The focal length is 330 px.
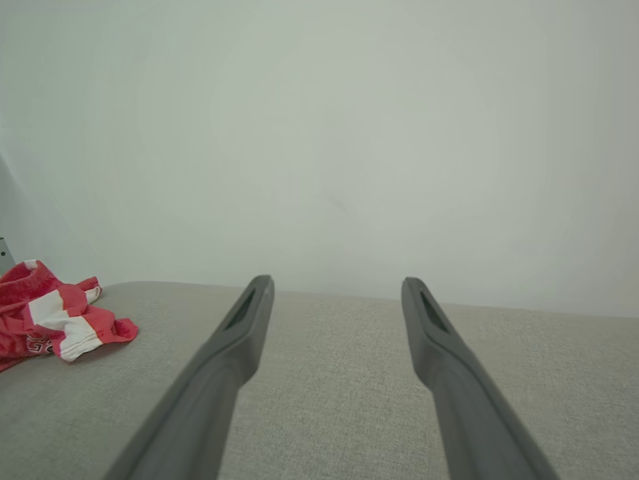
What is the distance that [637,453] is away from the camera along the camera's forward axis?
0.189m

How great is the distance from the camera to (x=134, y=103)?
76.8 centimetres

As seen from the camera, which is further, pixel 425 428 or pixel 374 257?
pixel 374 257

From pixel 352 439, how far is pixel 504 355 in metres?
0.168

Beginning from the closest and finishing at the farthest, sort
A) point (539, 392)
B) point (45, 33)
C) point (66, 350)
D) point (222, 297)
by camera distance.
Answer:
1. point (539, 392)
2. point (66, 350)
3. point (222, 297)
4. point (45, 33)

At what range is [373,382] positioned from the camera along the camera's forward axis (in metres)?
0.277

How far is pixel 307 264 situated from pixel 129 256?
54.8cm

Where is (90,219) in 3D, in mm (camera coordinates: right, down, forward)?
(-652, -57, 959)

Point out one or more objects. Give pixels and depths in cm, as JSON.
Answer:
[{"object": "garment", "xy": [4, 320], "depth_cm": 36.7}]

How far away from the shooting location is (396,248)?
66.7 cm

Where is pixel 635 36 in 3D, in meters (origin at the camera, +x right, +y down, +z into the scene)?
(0.464, -0.301, 0.426)

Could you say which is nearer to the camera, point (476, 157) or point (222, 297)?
point (222, 297)

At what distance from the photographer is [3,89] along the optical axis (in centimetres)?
89.5

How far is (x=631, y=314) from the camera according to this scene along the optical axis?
1.798ft

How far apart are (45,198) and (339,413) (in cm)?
114.3

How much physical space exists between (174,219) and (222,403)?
0.849 meters

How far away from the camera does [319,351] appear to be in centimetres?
32.5

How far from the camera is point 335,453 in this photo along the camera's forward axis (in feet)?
0.721
